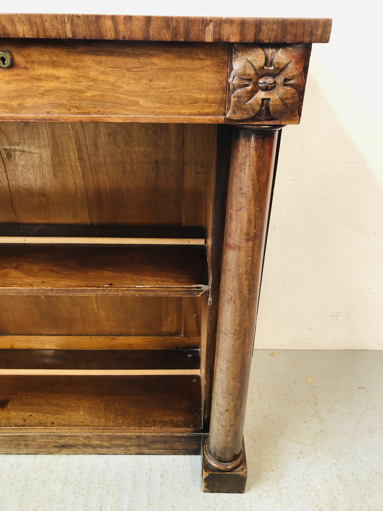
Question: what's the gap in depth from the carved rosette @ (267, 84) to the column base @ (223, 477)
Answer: 403 mm

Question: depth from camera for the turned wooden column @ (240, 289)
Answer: 960 mm

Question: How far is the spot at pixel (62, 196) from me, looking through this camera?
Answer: 1243 mm

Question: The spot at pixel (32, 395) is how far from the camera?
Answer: 1335 mm

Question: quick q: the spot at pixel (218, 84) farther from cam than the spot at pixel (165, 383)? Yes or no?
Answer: no

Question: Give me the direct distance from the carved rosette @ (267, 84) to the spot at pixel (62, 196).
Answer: 640 mm

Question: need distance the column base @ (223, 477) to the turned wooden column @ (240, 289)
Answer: 497 mm

